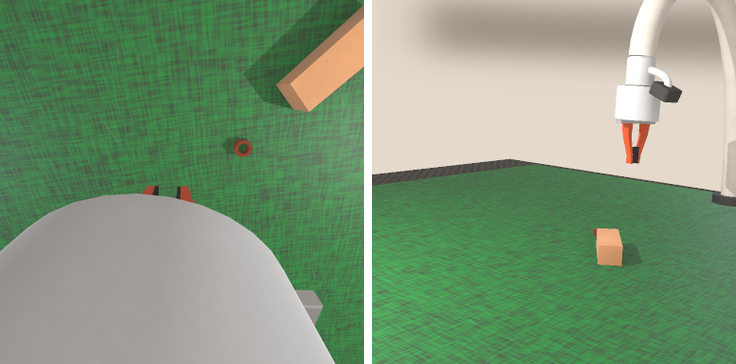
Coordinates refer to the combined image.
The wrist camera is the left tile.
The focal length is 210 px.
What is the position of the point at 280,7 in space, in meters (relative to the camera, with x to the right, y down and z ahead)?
(0.096, -0.170, 0.202)

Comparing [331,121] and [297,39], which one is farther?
[331,121]

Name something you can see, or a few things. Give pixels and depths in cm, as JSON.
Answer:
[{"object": "block", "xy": [327, 65], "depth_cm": 19.6}, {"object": "nut", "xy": [247, 149], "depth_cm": 25.2}]

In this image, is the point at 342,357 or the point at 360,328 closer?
the point at 360,328

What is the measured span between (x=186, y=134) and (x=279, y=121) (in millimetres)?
111

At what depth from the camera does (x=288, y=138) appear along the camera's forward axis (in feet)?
0.83

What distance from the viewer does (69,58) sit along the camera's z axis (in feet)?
0.70

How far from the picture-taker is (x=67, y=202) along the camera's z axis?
0.28 m

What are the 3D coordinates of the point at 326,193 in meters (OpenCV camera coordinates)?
(0.199, 0.016, 0.286)

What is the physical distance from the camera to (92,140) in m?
0.25

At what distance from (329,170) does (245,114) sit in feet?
0.46

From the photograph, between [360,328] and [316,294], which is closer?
[316,294]

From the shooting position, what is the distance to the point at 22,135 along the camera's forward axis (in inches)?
9.63

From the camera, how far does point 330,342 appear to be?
1.386 ft

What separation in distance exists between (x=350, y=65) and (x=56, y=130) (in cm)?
31.4

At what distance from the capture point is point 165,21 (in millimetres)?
204

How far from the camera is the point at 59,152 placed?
25.4 cm

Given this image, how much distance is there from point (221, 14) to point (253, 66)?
0.193 feet
